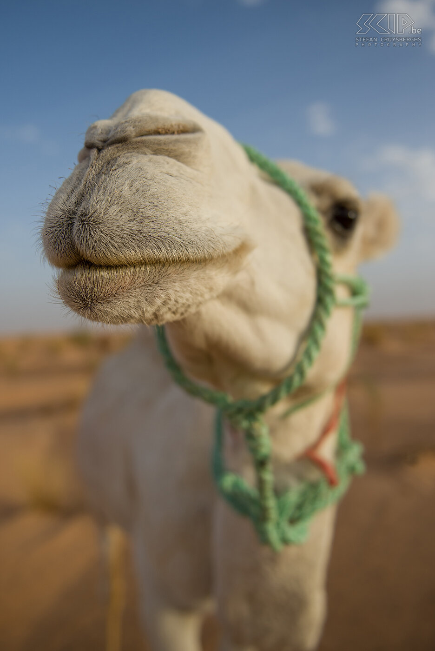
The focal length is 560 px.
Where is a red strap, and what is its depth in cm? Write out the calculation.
Pixel: (323, 435)
Endpoints: (330, 485), (344, 379)
Size in the image = √((344 - 330)² + (485 - 379)²) = 107 px
Physical size ≈ 16.6 cm
Depth = focal length × physical size / size in the image = 560 × 16.6 / 107 = 86.9 cm
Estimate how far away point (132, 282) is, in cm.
53.9
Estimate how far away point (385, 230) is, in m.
1.060
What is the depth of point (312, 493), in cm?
85.1
